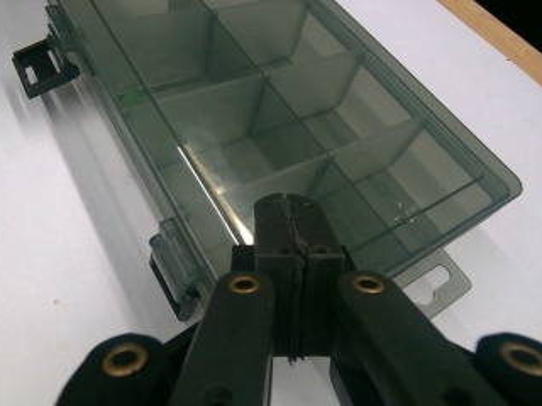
Query: Tell me the distance between the point at (x=361, y=75) and the point at (x=227, y=36). Use mm. A rough figure will do. Tell me briefly.
Result: Looks like 74 mm.
Query: Quick check: how far is the point at (x=483, y=100) from the point at (x=407, y=48)? Use mm. A rough figure will do. Tell me briefly.
Result: approx 67 mm
Query: how far away is the point at (x=449, y=107) from the camera in this shot
Use mm. A rough figure will do. Tell me briefly.
Result: Approximately 254 mm.
Query: Please determine how far apart the point at (x=449, y=107) and the point at (x=27, y=198) are. Use mm. A rough figure will do. Tell me briefly.
Result: Close to 254 mm.
